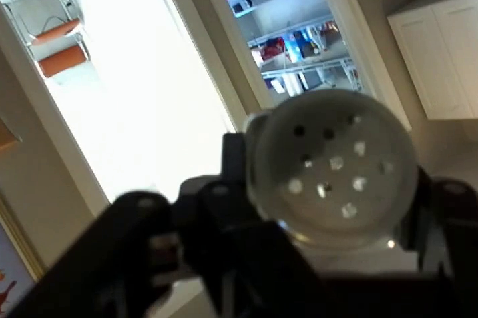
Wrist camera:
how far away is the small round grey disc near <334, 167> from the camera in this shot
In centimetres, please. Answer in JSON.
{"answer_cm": 13.4}
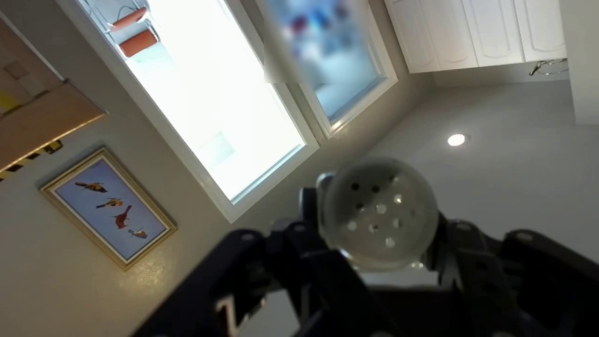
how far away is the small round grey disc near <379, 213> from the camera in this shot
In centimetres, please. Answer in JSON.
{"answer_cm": 13.7}
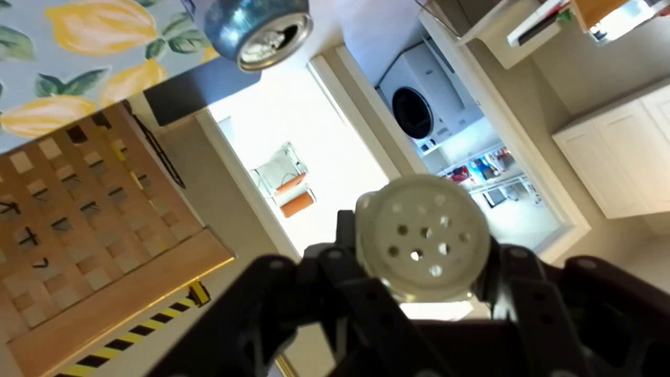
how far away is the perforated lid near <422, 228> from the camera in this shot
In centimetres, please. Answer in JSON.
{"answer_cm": 14.1}
